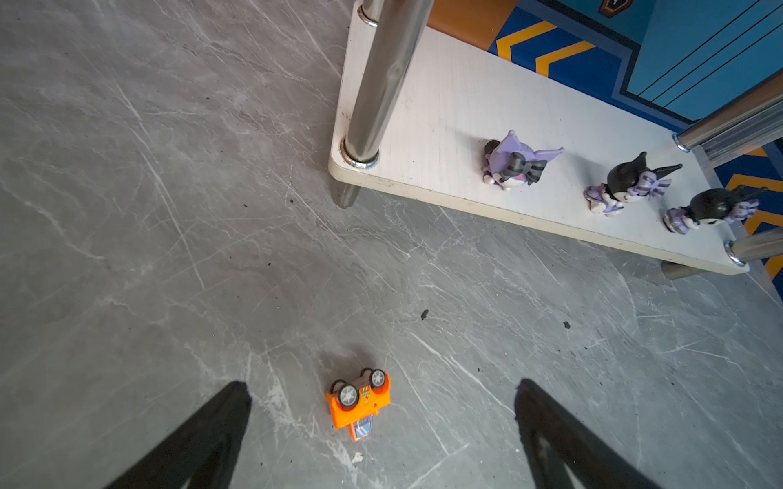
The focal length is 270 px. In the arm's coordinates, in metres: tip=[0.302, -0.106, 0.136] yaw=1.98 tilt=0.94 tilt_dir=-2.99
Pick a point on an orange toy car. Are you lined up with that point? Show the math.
Orange toy car: pixel (357, 399)
Going straight down, the gripper lands at: (324, 386)
Offset right in the picture: about 0.018 m
Offset up in the picture: about -0.007 m
Picture right, in the arm's axes = (cos(yaw), sin(yaw)) = (cos(1.98), sin(1.98)) = (-0.398, 0.917)
Picture up, in the arm's axes = (-sin(yaw), cos(yaw)) = (-0.917, -0.398)
Move = offset right * picture right + offset up * picture up = 0.018 * (-0.398, 0.917) + (-0.007) * (-0.917, -0.398) = (-0.001, 0.019) m
Goal = tip + move = (0.302, -0.106) + (-0.001, 0.019) = (0.301, -0.087) m
Distance to move = sqrt((-0.001)^2 + 0.019^2) = 0.019 m
Lined up (within 0.02 m)? 0.019 < 0.02, so yes
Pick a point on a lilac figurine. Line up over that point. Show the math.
Lilac figurine: pixel (515, 167)
Going straight down, the gripper lands at: (324, 386)
Offset right in the picture: about 0.113 m
Offset up in the picture: about 0.134 m
Picture right, in the arm's axes = (cos(yaw), sin(yaw)) = (cos(1.98), sin(1.98)) = (-0.398, 0.917)
Picture up, in the arm's axes = (-sin(yaw), cos(yaw)) = (-0.917, -0.398)
Move = offset right * picture right + offset up * picture up = 0.113 * (-0.398, 0.917) + 0.134 * (-0.917, -0.398) = (-0.168, 0.050) m
Goal = tip + move = (0.302, -0.106) + (-0.168, 0.050) = (0.134, -0.056) m
Distance to move = sqrt((-0.168)^2 + 0.050^2) = 0.175 m
Lined up to begin with (within 0.02 m)? 0.175 >= 0.02, so no
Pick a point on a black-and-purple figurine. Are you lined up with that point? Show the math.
Black-and-purple figurine: pixel (634, 182)
Going straight down, the gripper lands at: (324, 386)
Offset right in the picture: about 0.234 m
Offset up in the picture: about 0.143 m
Picture right, in the arm's axes = (cos(yaw), sin(yaw)) = (cos(1.98), sin(1.98)) = (-0.398, 0.917)
Picture up, in the arm's axes = (-sin(yaw), cos(yaw)) = (-0.917, -0.398)
Move = offset right * picture right + offset up * picture up = 0.234 * (-0.398, 0.917) + 0.143 * (-0.917, -0.398) = (-0.224, 0.158) m
Goal = tip + move = (0.302, -0.106) + (-0.224, 0.158) = (0.078, 0.052) m
Distance to move = sqrt((-0.224)^2 + 0.158^2) = 0.274 m
Lined up (within 0.02 m)? 0.274 >= 0.02, so no
